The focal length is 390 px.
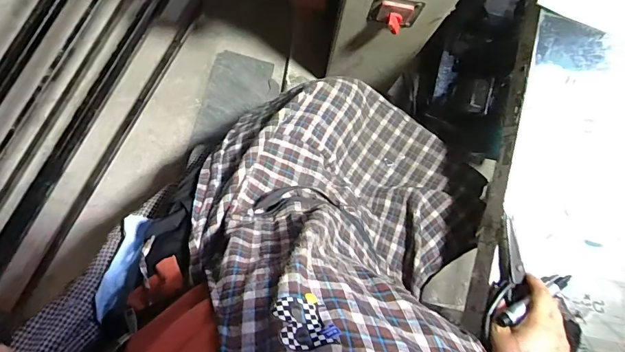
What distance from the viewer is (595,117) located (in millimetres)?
538

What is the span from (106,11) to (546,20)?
1.132 meters

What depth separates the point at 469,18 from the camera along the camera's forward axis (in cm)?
114.0

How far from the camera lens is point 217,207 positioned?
505 mm

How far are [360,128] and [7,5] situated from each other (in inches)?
48.82

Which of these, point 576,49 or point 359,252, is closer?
point 359,252

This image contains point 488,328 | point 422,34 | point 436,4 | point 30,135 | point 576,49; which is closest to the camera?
point 488,328

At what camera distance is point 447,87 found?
1160mm

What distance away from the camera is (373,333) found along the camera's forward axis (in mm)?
297

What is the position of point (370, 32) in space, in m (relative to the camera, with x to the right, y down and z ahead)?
(0.129, -0.318, 0.860)

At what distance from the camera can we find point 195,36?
1.187 meters

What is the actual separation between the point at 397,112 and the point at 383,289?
0.451 meters

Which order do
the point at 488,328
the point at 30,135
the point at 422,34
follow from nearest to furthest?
the point at 488,328
the point at 422,34
the point at 30,135

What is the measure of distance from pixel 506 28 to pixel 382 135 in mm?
728

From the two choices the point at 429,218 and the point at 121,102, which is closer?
the point at 429,218

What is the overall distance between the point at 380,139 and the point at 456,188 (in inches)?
6.38

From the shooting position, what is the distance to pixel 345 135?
67.8cm

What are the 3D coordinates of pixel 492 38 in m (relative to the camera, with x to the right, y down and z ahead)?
(0.556, -0.426, 1.197)

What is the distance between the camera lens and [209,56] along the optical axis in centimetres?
123.9

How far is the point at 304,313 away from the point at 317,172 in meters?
0.334

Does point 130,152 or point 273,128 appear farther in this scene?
point 130,152

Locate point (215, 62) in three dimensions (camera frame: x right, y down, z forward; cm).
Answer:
(-31.3, -36.3, 124.5)

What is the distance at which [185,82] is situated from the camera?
120.7 centimetres
